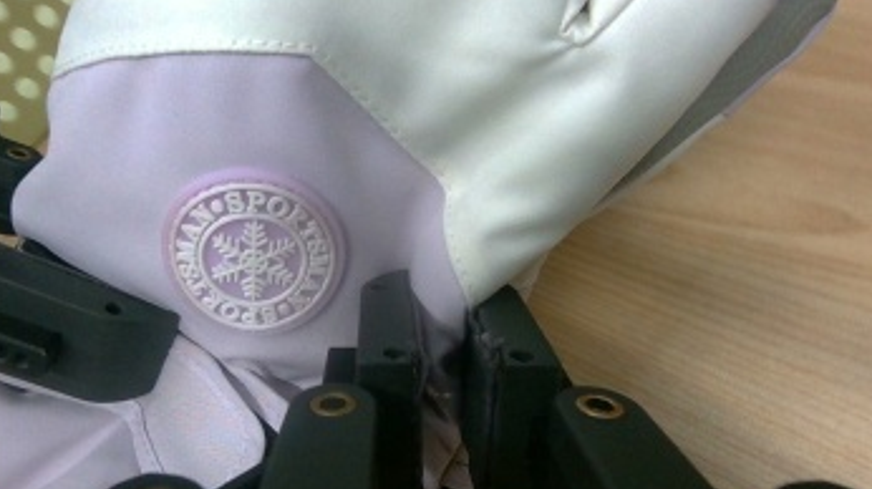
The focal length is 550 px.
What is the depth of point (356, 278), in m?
0.10
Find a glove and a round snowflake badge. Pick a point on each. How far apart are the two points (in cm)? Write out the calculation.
Glove: at (316, 139), depth ≈ 8.6 cm
Round snowflake badge: at (253, 238), depth ≈ 9.2 cm
Gap in the image plane ≈ 1.9 cm
Depth gap = 9.2 − 8.6 = 0.6 cm
Straight-line distance = √(gap in the image plane² + depth gap²) = √(1.9² + 0.6²) = 2.0 cm
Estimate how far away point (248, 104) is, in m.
0.08
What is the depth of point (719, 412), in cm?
14.3
